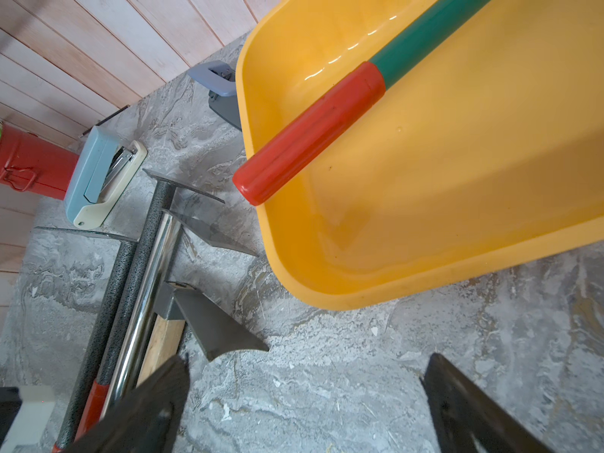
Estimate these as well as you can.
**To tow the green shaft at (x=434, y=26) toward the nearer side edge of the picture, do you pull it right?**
Yes

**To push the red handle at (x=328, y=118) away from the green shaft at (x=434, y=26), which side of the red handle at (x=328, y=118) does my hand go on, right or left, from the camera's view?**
Right

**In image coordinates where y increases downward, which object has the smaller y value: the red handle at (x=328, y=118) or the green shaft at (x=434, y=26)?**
The green shaft

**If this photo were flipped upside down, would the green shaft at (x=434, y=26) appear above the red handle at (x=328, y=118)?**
No

